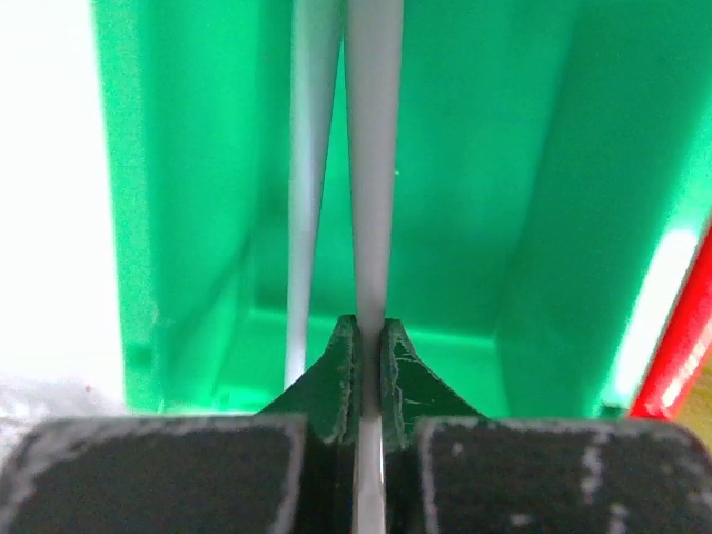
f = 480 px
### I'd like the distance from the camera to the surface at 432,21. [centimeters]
From the lens, the surface at 432,21 is about 14.9 centimeters away.

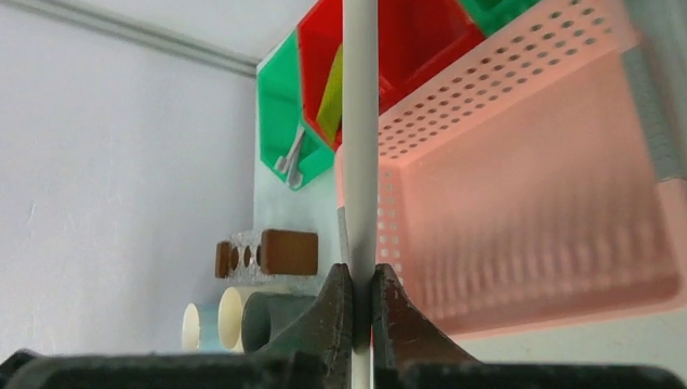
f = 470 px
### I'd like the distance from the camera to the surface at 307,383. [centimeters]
From the lens, the surface at 307,383 is about 3.8 centimeters away.

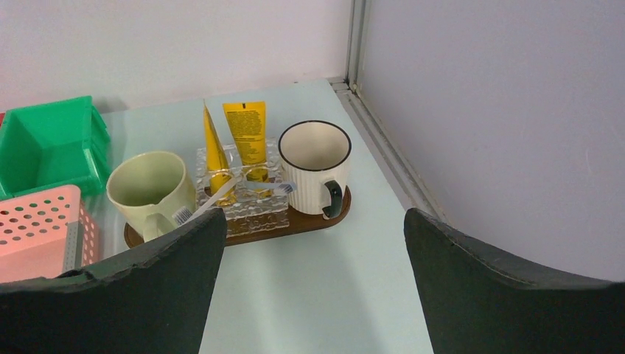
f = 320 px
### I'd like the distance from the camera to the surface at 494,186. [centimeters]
From the lens, the surface at 494,186 is about 40.8 centimeters away.

